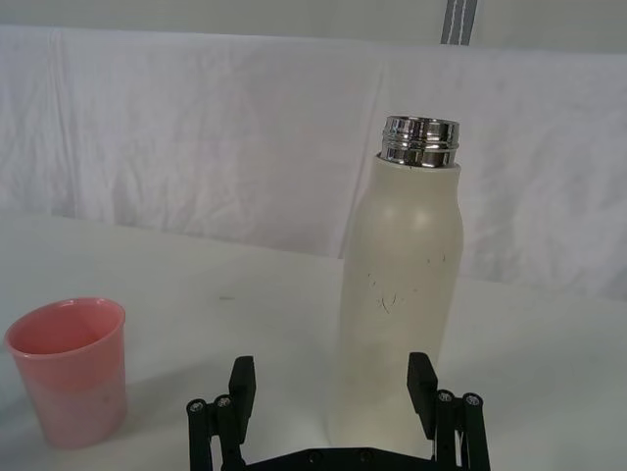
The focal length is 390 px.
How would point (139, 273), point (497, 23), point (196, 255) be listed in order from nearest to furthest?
1. point (139, 273)
2. point (196, 255)
3. point (497, 23)

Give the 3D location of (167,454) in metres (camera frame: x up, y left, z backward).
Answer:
(-0.146, 0.103, -0.261)

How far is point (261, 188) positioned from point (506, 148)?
0.38m

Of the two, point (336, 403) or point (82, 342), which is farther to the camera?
point (82, 342)

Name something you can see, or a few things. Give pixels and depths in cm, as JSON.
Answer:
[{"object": "bottle", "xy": [397, 305], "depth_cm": 21.1}, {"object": "pink cup", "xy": [72, 368], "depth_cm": 23.1}]

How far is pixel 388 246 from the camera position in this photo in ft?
0.67

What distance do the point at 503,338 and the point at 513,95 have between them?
329 millimetres

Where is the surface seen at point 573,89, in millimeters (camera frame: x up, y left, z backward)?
(201, -340, -507)

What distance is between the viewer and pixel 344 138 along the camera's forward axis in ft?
1.93

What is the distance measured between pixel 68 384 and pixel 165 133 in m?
0.51

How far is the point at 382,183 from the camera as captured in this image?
0.21 meters

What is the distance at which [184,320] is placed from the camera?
0.41m

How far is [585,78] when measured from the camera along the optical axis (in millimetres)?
501

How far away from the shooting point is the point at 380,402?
0.763 feet

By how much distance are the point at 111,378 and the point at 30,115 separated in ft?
2.17

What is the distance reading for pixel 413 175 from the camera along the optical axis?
0.20m

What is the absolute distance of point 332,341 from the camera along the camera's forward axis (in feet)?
1.29

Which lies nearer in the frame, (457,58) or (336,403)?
(336,403)
